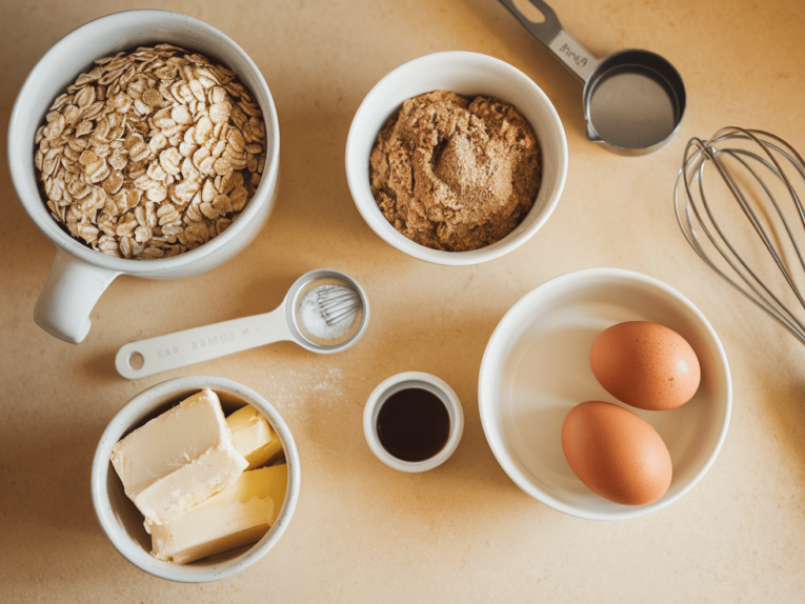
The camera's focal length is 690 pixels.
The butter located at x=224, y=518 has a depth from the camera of 30.5 centimetres.
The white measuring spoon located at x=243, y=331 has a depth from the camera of 32.9 centimetres.
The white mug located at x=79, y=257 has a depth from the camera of 27.8 centimetres.
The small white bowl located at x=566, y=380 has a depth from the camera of 34.2 centimetres.
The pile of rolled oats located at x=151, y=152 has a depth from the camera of 29.7 centimetres.
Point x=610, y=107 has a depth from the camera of 36.3 centimetres.
